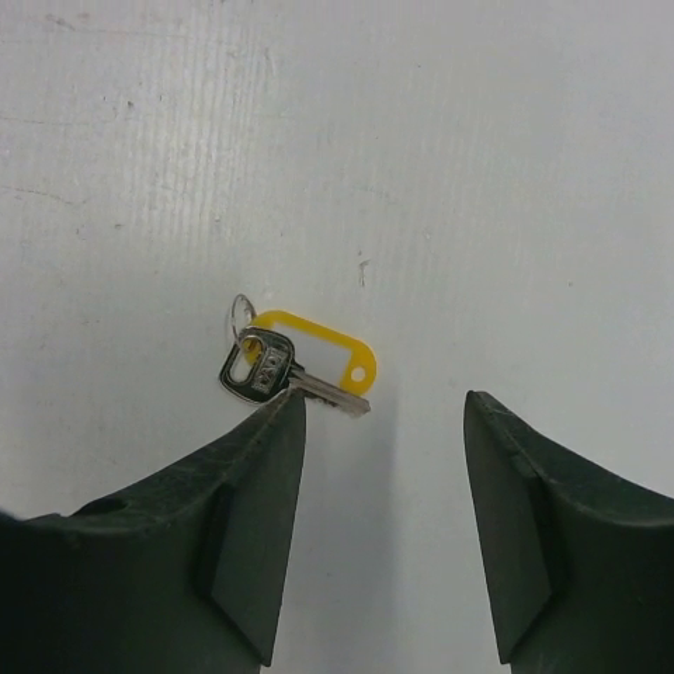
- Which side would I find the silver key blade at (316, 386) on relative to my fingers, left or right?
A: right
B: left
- B
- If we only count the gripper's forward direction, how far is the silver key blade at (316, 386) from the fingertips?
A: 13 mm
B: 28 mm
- B
